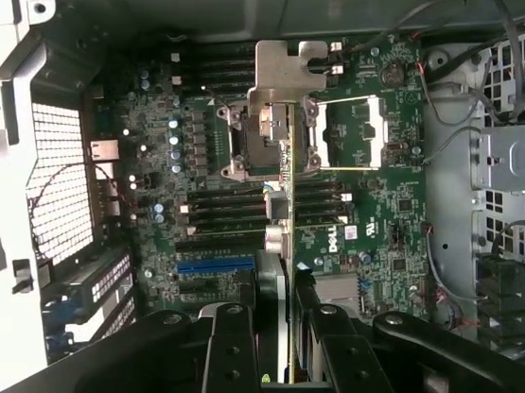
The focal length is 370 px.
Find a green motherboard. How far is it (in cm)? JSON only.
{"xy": [173, 104], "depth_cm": 34.1}
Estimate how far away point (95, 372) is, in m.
0.077
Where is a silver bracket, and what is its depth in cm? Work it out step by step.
Pixel: (517, 154)
Opposite edges: (517, 126), (517, 190)
Size in pixels = 190 − 126 = 64 px
Physical size ≈ 4.8 cm
Distance from the camera = focal length × physical size ÷ size in pixels = 370 × 4.8 ÷ 64 = 27.8 cm
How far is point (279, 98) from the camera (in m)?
0.137
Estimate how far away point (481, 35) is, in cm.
35.7
